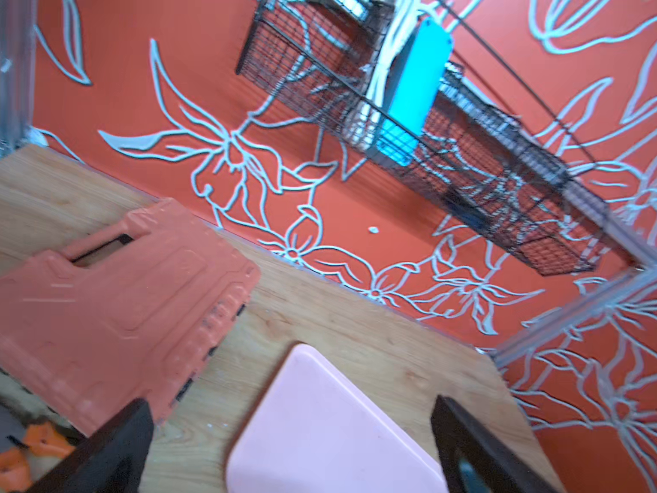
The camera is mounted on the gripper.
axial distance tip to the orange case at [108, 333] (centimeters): 14.6
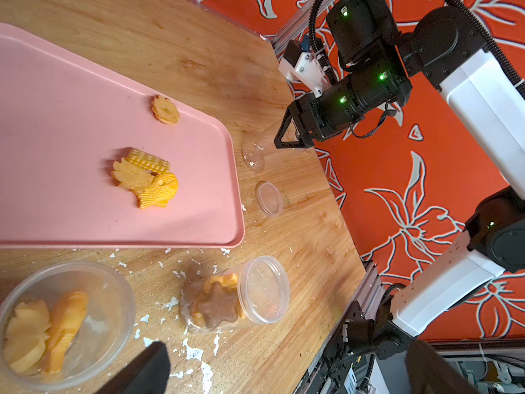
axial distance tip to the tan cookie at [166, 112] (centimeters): 32.8
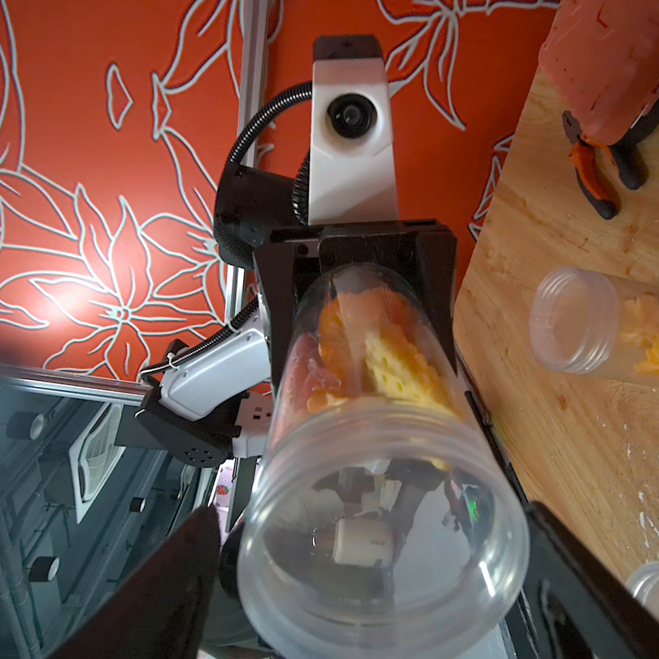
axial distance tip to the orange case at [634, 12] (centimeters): 32.5
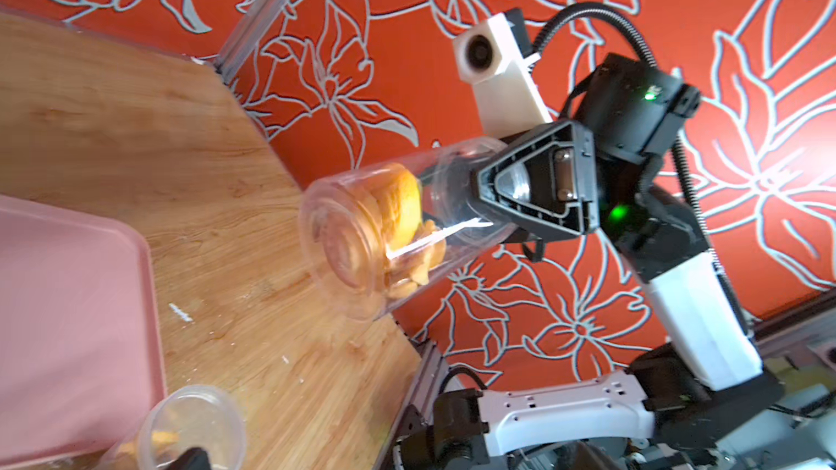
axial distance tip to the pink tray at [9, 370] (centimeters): 14.9
